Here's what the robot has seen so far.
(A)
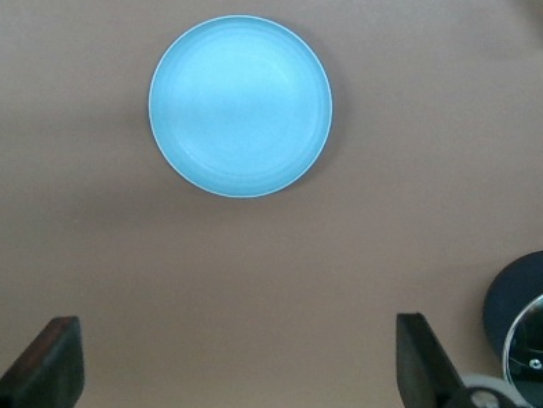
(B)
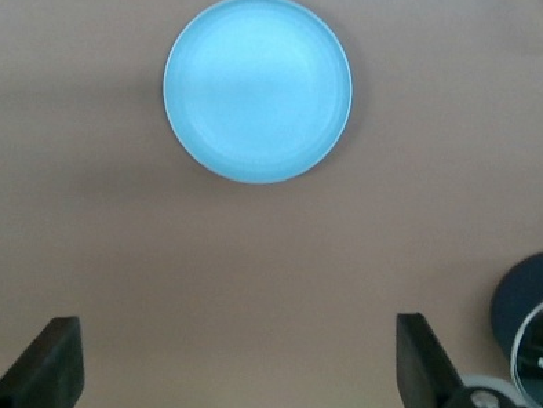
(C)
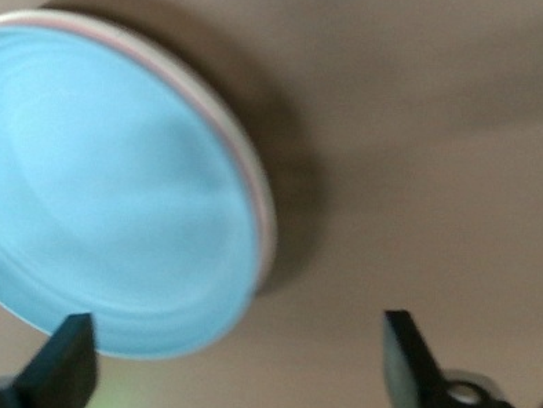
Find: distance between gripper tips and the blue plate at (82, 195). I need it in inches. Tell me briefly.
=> From the fingertips, the distance to the blue plate at (82, 195) comes to 6.3 in.
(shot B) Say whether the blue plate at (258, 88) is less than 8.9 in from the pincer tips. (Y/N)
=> N
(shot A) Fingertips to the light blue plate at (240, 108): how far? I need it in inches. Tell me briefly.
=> Measured at the fingertips, my distance to the light blue plate at (240, 108) is 17.4 in.
